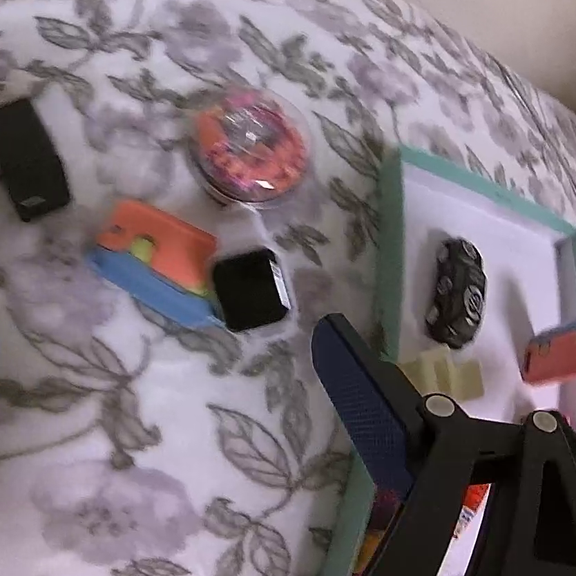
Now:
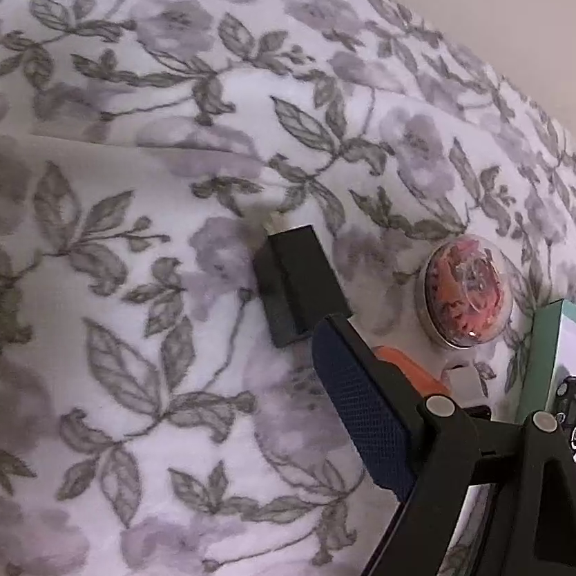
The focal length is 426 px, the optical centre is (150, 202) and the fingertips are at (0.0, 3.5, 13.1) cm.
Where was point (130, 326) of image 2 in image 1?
out of view
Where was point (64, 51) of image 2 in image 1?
out of view
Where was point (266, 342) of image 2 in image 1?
[13, 219]
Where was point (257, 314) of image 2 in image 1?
[3, 194]
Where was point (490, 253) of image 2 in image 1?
[277, 104]
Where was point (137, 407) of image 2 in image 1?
out of view
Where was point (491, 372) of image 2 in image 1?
[320, 236]
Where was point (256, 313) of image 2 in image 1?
[1, 193]
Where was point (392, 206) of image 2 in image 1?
[157, 82]
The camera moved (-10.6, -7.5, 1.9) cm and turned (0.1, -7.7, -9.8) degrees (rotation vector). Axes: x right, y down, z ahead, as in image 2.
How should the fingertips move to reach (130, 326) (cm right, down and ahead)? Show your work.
Match in image 1: out of view, so can't triangulate
Depth by eye: about 21.2 cm
Right of the camera = (x - centre x) * depth / focal length = (130 - 150) * 21.2 / 426 = -1.0 cm
Down from the camera = (y - centre y) * depth / focal length = (326 - 202) * 21.2 / 426 = 6.2 cm
From the fingertips = (right, down, depth) - fingertips = (-1.0, 6.2, 21.2) - (0.0, 3.5, 13.1) = (-1.0, 2.7, 8.1) cm
Would closing now pinch that exact spot? no
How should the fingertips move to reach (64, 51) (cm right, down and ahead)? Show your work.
Match in image 1: out of view, so can't triangulate
Depth by eye: about 29.0 cm
Right of the camera: about -6.2 cm
Down from the camera: about -10.9 cm
From the fingertips = (right, down, depth) - fingertips = (-6.2, -10.9, 29.0) - (0.0, 3.5, 13.1) = (-6.2, -14.4, 15.9) cm
Would closing now pinch that exact spot? no
